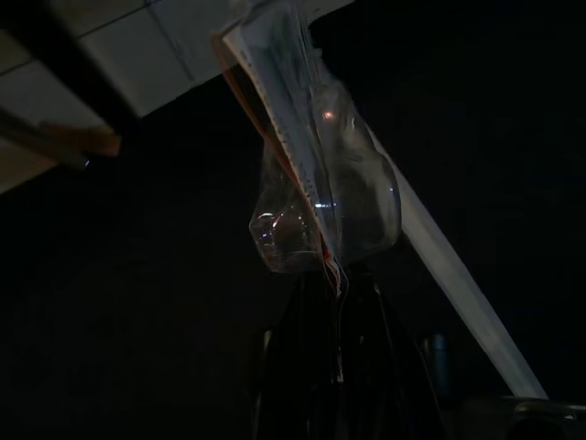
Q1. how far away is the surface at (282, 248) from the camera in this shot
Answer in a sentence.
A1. That's 10.6cm.

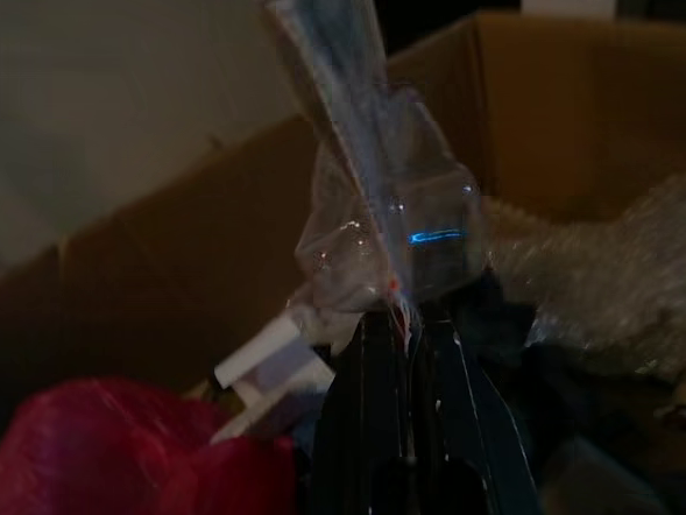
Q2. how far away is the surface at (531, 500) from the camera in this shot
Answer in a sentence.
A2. That's 6.1cm.

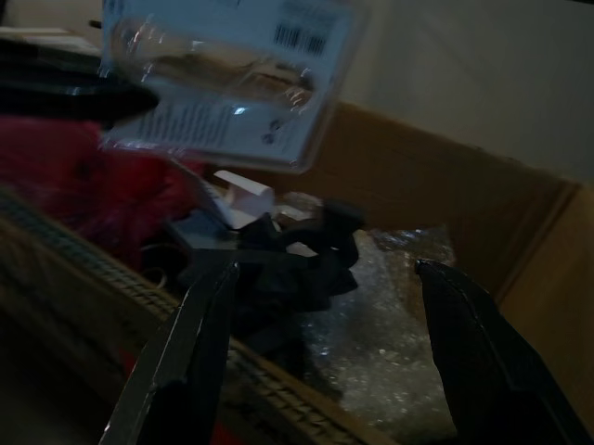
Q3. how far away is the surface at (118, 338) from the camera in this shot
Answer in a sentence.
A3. That's 16.7cm.

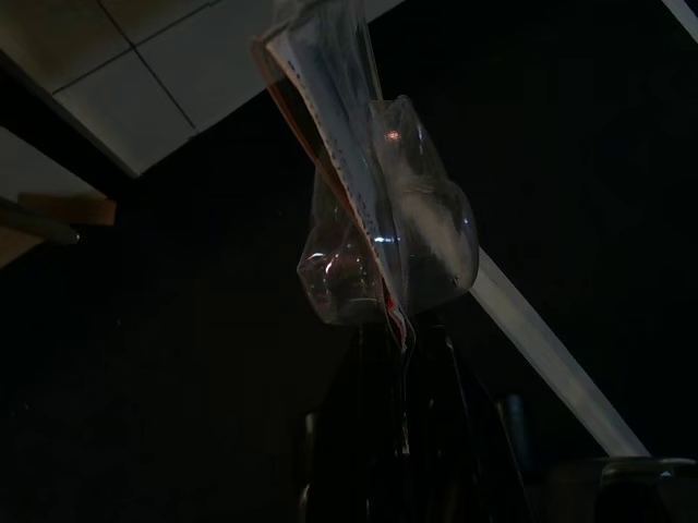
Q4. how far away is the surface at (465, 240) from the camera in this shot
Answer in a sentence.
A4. That's 10.4cm.

